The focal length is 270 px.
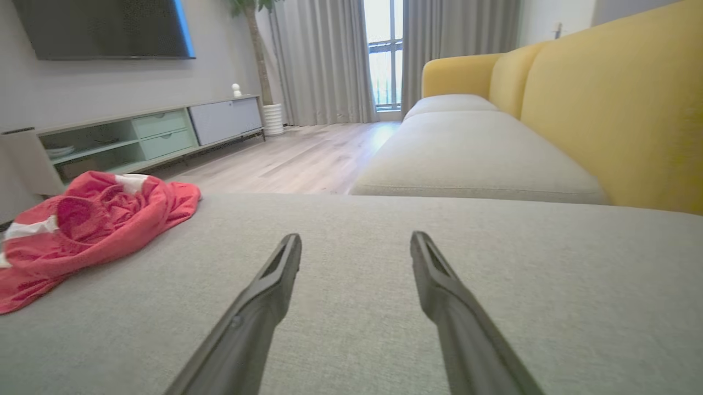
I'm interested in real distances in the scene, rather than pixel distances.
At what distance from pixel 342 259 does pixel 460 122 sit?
3.271ft

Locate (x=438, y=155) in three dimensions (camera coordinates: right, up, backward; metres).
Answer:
(0.224, 0.165, -0.696)

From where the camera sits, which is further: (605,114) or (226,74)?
(226,74)

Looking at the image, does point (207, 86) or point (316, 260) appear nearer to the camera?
point (316, 260)

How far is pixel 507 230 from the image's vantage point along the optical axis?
0.325m

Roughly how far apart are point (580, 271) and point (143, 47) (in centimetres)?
291.9

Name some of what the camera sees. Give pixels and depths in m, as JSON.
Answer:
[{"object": "garment", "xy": [88, 225], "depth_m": 0.344}]

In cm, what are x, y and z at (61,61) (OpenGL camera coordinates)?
(-189.1, 102.8, -163.3)

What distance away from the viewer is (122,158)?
1927 millimetres

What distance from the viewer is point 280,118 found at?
338.7cm

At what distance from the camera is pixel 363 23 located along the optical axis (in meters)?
3.278

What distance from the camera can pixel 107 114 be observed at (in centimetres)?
193.0

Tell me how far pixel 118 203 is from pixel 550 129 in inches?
47.84

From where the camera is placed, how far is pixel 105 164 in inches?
72.21

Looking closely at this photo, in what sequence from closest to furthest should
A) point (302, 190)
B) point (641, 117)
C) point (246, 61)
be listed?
point (641, 117) → point (302, 190) → point (246, 61)

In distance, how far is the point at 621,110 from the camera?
0.543 metres

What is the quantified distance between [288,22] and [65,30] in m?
2.584

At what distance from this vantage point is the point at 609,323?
0.653 ft
